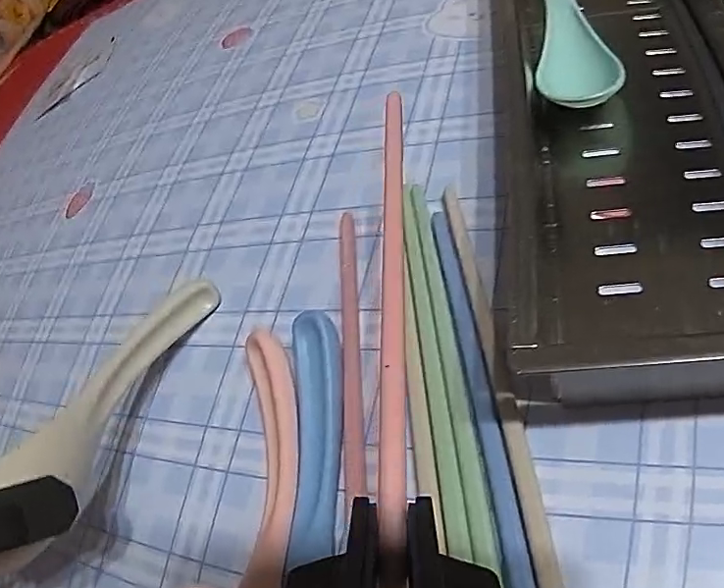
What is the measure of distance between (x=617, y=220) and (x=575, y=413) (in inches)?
2.87

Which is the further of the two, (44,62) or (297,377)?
(44,62)

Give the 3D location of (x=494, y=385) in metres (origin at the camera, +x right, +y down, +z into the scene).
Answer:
(0.041, 0.028, 0.180)

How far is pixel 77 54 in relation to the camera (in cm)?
57.9

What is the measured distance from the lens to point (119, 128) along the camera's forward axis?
40.4 centimetres

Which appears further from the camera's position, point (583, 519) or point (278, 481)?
point (278, 481)

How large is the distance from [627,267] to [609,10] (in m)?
0.161

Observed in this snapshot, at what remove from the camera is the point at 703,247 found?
177 millimetres

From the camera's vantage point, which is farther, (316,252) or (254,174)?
(254,174)

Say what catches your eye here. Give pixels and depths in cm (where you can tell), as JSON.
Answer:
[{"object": "blue spoon", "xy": [318, 392], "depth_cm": 20.2}, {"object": "pink spoon", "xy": [274, 411], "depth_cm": 21.0}, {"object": "pink chopstick", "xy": [391, 294]}, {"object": "mint spoon", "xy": [574, 48], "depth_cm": 22.7}, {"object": "steel tray", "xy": [685, 354], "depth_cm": 12.4}]

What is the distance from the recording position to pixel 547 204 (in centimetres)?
21.1

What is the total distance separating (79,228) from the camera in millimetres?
348

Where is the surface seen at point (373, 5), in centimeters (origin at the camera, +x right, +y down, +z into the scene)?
(0.5, -18.4, 35.2)

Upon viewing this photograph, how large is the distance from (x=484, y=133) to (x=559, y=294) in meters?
0.090

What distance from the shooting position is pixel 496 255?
0.210m

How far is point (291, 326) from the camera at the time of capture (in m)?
0.230

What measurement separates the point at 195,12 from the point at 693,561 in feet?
1.733

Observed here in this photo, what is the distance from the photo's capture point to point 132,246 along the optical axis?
309mm
